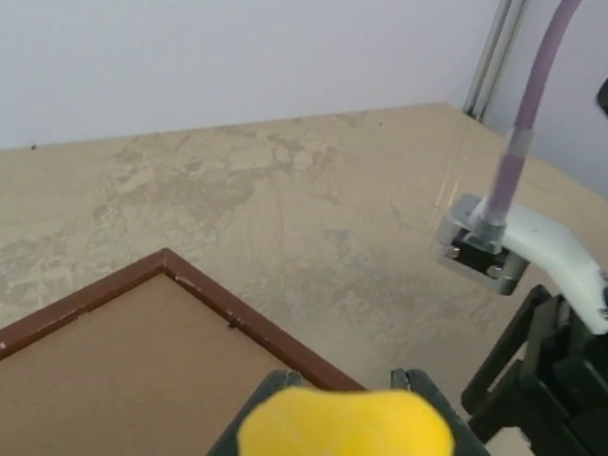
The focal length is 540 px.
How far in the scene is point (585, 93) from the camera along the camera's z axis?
71.0cm

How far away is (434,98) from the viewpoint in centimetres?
81.4

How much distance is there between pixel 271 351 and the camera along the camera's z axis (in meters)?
0.364

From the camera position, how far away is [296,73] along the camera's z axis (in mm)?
651

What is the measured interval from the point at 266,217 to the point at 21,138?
0.246m

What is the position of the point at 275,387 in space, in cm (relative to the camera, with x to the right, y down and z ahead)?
(-0.4, 2.5, 8.5)

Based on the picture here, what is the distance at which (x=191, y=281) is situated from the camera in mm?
400

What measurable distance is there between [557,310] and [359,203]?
0.326 meters

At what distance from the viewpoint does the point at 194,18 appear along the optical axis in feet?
1.787

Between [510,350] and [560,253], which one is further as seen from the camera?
[510,350]

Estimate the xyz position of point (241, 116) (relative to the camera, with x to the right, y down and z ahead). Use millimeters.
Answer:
(-74, -132, 645)

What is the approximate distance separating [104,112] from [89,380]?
1.030ft

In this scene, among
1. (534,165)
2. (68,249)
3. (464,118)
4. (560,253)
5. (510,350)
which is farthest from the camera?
(464,118)

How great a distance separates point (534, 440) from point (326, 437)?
17.3 cm

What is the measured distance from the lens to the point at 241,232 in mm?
475

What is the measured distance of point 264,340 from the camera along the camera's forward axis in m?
0.367

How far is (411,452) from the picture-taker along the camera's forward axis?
64 millimetres

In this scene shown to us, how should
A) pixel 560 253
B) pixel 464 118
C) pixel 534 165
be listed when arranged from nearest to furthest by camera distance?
pixel 560 253 → pixel 534 165 → pixel 464 118

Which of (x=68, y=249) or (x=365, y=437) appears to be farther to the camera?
(x=68, y=249)

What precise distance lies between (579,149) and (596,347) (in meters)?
0.626

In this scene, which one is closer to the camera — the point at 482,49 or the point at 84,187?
the point at 84,187

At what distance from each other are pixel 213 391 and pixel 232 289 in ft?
0.321

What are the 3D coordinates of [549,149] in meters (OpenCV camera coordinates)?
(0.363, -0.115, 0.772)
